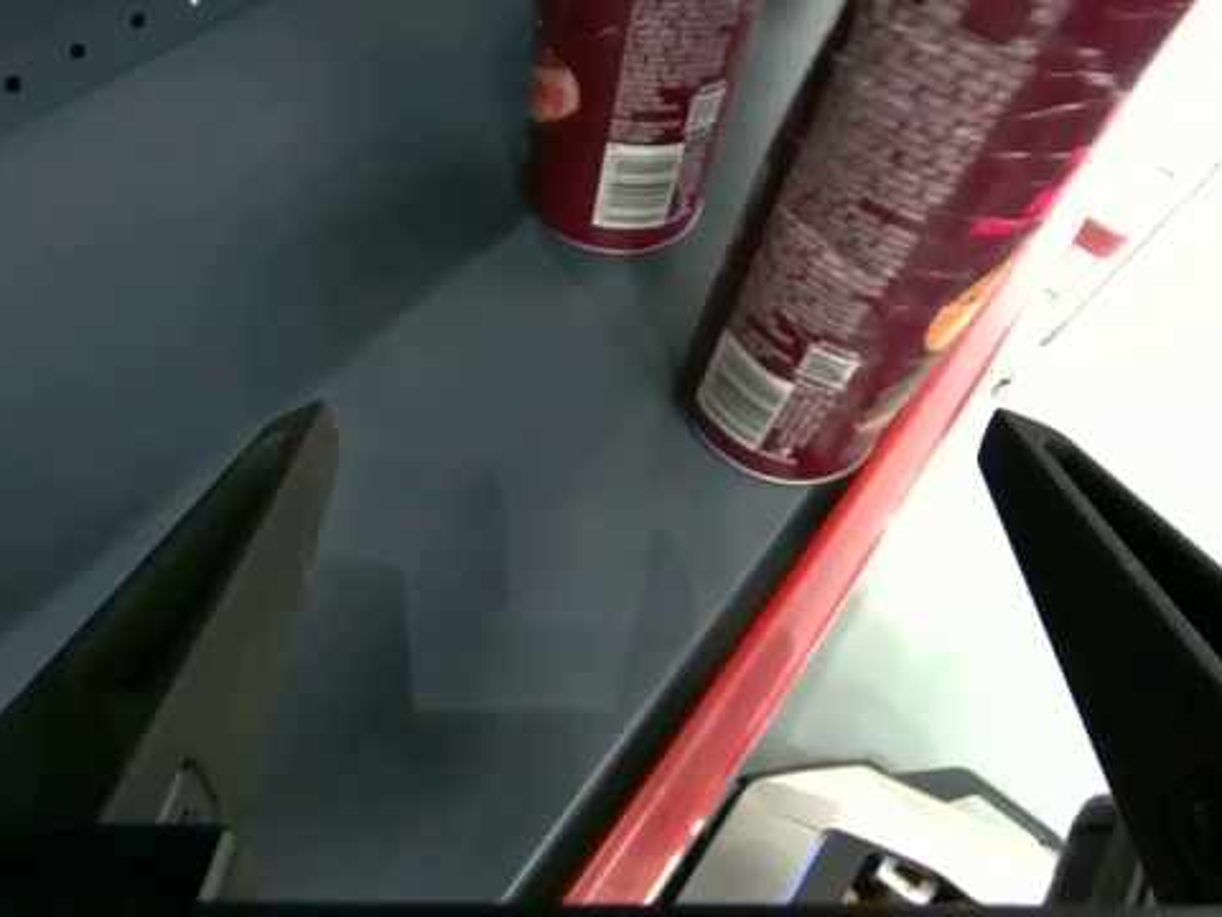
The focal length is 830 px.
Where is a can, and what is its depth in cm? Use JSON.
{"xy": [635, 54], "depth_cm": 22.9}
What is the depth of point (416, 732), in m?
0.203
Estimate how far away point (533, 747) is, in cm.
20.4
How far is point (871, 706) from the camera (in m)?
1.152
